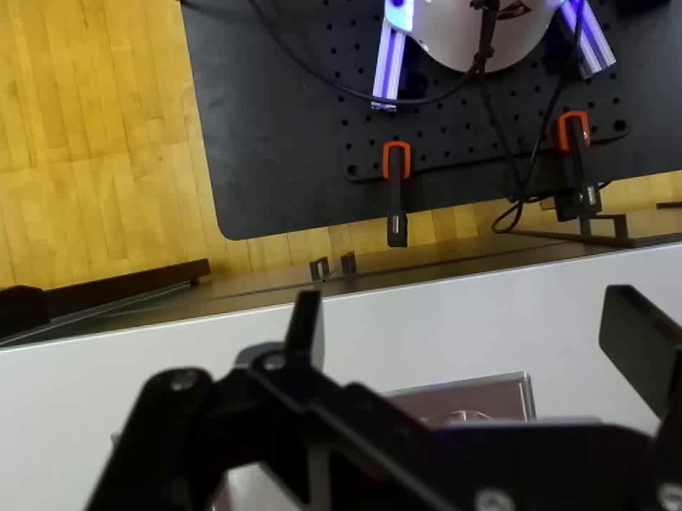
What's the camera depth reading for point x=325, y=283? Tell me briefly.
Somewhere near 75 centimetres.

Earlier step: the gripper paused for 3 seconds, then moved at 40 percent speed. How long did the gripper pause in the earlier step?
3 seconds

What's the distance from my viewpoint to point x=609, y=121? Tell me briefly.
Depth: 53 centimetres.

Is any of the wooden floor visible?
Yes, part of the wooden floor is visible.

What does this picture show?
A black gripper is held above a white surface, with a black table that has equipment clamped to it and a yellowish wood floor beyond.

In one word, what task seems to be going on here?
Manipulation

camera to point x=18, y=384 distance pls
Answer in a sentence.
Point x=18, y=384 sits about 63 centimetres away.

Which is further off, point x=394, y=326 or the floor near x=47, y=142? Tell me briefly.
Farther: the floor near x=47, y=142

